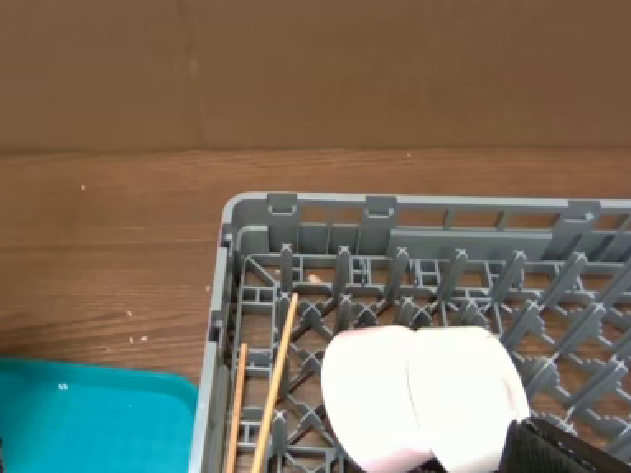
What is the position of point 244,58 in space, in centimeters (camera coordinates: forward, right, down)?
(61.3, -8.2, -20.4)

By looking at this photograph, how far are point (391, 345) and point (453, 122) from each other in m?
0.385

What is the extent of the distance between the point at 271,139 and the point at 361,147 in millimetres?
121

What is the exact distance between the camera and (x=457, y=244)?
0.566 metres

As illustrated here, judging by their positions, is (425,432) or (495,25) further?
(495,25)

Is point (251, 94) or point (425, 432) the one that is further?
point (251, 94)

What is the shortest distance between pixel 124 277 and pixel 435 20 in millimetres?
439

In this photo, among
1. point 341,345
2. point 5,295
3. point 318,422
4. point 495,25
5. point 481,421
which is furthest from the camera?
point 495,25

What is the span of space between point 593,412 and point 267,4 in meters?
0.504

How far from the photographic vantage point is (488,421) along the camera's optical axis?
38.0cm

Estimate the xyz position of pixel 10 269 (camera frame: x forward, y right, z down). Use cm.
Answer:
(57.9, -35.2, 3.8)

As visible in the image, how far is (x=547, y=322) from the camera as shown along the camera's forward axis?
0.564 metres

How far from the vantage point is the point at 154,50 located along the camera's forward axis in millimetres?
598

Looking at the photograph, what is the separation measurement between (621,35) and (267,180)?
420 millimetres

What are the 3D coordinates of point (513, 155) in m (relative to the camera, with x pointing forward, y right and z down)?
(0.725, 0.252, -0.103)

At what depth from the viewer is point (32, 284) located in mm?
567

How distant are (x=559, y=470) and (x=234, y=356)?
44.4cm

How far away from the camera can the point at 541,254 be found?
22.79 inches

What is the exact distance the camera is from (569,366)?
1.745 feet

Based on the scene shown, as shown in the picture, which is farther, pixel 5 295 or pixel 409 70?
pixel 409 70

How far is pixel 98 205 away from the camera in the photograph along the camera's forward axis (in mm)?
646

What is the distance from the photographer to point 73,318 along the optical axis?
1.780ft

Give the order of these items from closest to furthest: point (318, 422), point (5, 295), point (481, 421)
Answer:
point (481, 421) < point (318, 422) < point (5, 295)
